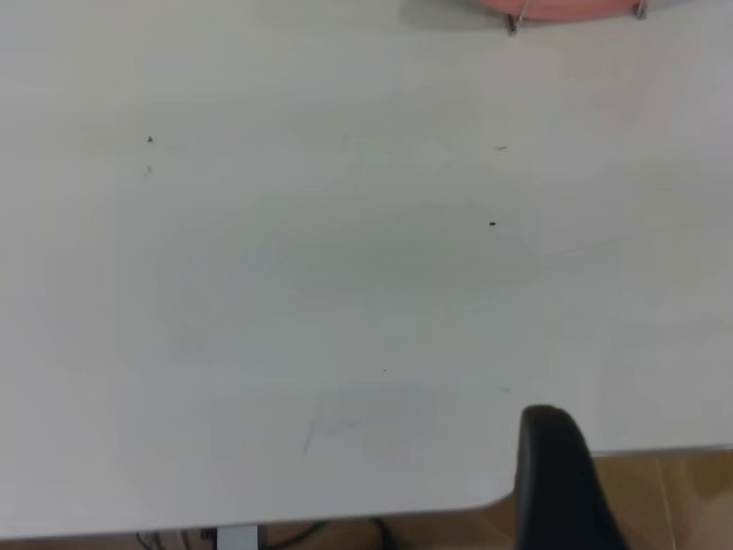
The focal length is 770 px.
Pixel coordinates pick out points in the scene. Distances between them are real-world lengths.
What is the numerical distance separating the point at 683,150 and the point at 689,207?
0.124 feet

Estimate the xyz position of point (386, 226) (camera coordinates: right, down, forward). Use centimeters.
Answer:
(1.2, -2.9, 45.3)

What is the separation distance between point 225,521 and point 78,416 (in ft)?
0.322

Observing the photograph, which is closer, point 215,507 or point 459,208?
point 215,507

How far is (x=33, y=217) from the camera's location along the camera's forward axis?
1.520ft

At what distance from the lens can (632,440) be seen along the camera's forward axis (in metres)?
0.405

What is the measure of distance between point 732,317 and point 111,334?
34.5 centimetres

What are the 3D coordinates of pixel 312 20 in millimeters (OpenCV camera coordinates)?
(-35, -165, 506)

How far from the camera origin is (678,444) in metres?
0.404

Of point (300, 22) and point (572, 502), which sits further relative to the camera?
point (300, 22)

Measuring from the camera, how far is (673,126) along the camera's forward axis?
471 millimetres

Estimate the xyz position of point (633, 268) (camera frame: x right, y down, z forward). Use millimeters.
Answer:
(153, -4, 439)

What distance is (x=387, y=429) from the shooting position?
41.1 centimetres

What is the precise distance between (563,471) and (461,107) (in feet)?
1.318

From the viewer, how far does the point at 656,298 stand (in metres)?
0.432

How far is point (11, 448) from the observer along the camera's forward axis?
416mm

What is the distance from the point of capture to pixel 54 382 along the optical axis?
0.427 m

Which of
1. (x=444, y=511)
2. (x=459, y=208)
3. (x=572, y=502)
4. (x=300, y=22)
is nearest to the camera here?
(x=572, y=502)

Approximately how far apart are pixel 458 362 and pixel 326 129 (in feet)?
0.547

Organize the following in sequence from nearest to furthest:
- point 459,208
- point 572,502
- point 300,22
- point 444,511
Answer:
point 572,502
point 444,511
point 459,208
point 300,22

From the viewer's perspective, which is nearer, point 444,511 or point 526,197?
point 444,511

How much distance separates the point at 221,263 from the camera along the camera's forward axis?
0.448 metres

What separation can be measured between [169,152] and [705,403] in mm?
339
